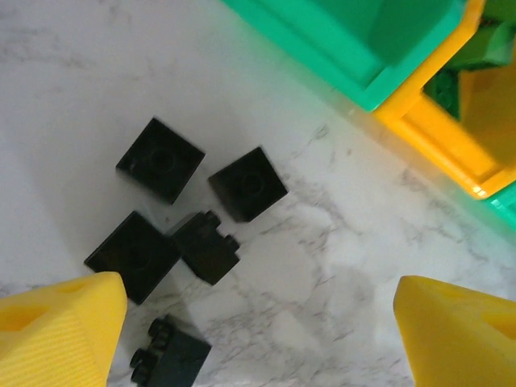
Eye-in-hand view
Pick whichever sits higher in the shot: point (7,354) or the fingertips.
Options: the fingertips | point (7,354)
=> the fingertips
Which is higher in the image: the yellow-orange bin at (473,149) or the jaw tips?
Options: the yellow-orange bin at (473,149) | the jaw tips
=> the yellow-orange bin at (473,149)
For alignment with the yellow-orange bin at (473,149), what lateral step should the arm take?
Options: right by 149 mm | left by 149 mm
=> right by 149 mm
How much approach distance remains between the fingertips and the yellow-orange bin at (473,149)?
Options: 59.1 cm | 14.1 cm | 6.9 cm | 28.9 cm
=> 14.1 cm
